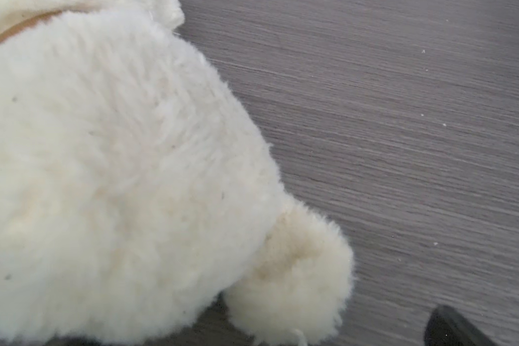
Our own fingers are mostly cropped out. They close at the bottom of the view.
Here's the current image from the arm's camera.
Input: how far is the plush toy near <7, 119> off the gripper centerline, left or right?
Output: left by 0.061 m
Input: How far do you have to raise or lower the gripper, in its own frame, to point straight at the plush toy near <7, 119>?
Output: up by 0.055 m
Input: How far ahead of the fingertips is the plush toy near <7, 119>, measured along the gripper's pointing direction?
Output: roughly 0.012 m
